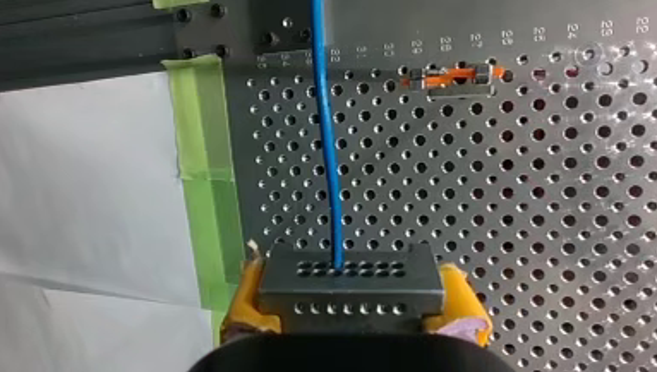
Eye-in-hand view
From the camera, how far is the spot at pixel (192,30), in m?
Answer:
Close to 0.417 m.
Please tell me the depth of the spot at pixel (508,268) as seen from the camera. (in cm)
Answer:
Its depth is about 37.5 cm.
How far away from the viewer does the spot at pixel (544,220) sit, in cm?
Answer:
35.8 cm.
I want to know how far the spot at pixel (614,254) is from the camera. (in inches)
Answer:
The depth is 13.7 in.
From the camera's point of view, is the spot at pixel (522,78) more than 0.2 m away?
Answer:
Yes.
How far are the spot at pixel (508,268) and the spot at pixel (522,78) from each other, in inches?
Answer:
I'd say 5.3 in.
